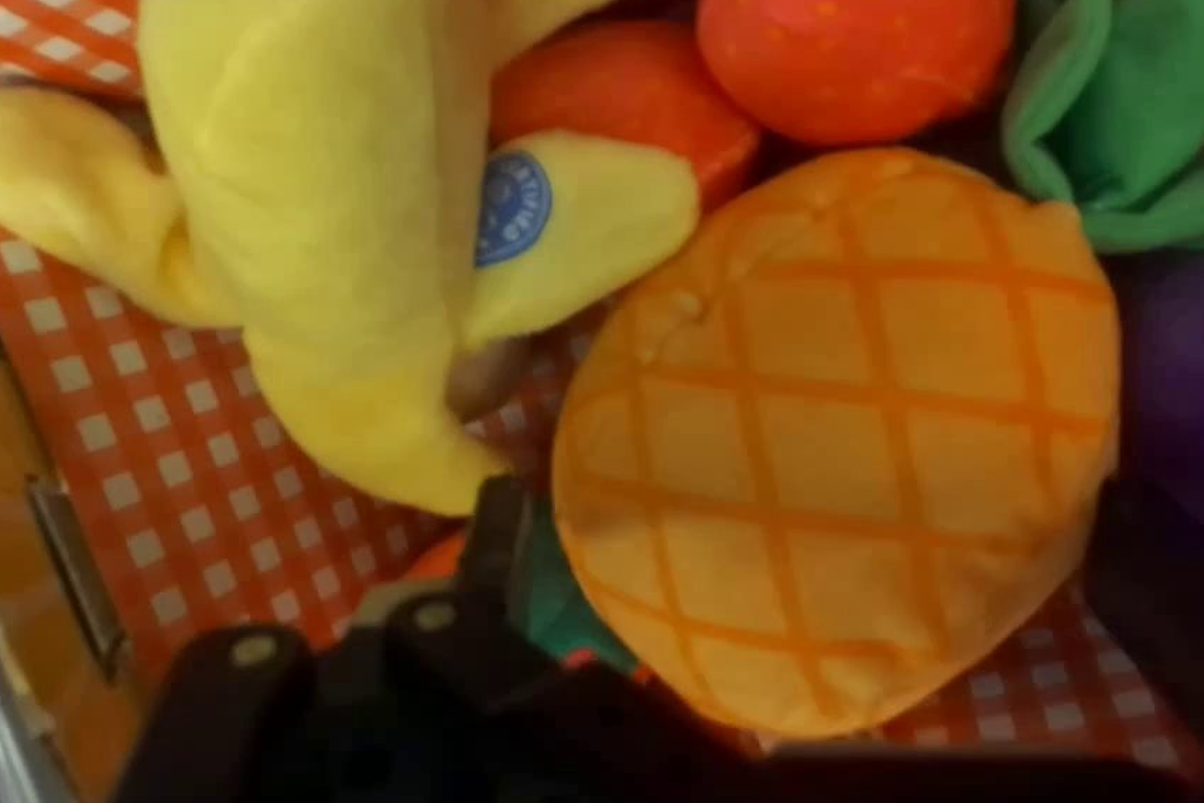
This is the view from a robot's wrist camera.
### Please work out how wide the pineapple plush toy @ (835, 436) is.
I'd put it at 0.088 metres.

